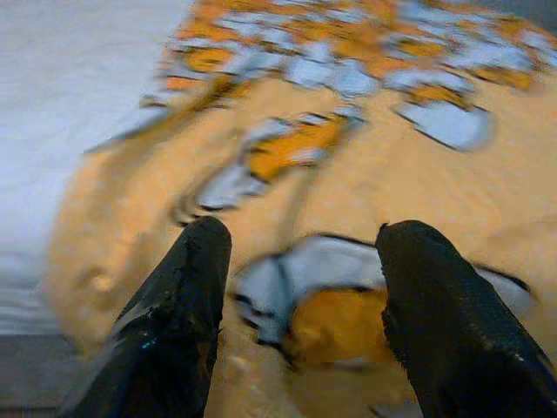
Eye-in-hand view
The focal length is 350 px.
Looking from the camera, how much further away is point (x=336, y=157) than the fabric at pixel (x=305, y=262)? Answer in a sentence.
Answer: Point (x=336, y=157) is more remote from the camera than the fabric at pixel (x=305, y=262) by 63mm.
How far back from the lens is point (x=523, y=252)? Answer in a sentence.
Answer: From the lens, point (x=523, y=252) is about 341mm away.
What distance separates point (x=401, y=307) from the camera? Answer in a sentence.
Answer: The range from the camera to point (x=401, y=307) is 86mm.
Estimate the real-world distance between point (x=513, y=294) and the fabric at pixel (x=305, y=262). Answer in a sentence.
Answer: In the real scene, point (x=513, y=294) and the fabric at pixel (x=305, y=262) are separated by 200mm, point to point.
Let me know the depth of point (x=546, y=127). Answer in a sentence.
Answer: From the viewpoint of this photo, point (x=546, y=127) is 469mm away.
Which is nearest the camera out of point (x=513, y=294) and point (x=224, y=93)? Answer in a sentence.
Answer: Of point (x=513, y=294) and point (x=224, y=93), the camera is closer to point (x=513, y=294).
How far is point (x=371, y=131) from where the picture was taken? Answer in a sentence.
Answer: The estimated depth of point (x=371, y=131) from the camera is 447mm.
